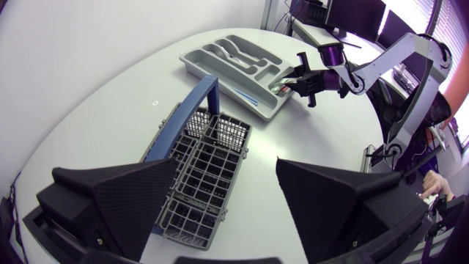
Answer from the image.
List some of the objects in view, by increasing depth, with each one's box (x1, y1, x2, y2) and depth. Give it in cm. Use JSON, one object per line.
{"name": "gray dishwasher cutlery basket", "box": [142, 76, 251, 250], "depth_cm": 26.1}
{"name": "gray cutlery tray", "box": [180, 35, 293, 121], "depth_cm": 55.1}

